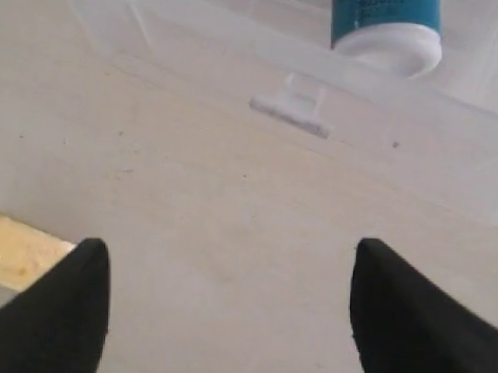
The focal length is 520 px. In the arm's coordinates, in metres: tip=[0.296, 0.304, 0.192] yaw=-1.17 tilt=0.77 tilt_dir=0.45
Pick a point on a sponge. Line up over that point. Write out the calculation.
Sponge: at (9, 250)
Going straight down, the gripper lands at: (242, 328)
Error right in the picture ≈ -0.127 m
Error up in the picture ≈ 0.036 m
Picture right, in the arm's axes = (cos(yaw), sin(yaw)) = (cos(-1.17), sin(-1.17)) = (0.390, -0.921)
Picture up, in the arm's axes = (-sin(yaw), cos(yaw)) = (0.921, 0.390)
Move = error right × picture right + error up × picture up = -0.127 × (0.390, -0.921) + 0.036 × (0.921, 0.390) = (-0.016, 0.131) m
New position = tip + move = (0.296, 0.304) + (-0.016, 0.131) = (0.280, 0.435) m
Distance to move = √((-0.016)² + 0.131²) = 0.132 m
Lined up before the move (within 0.02 m)? 0.132 ≥ 0.02, so no
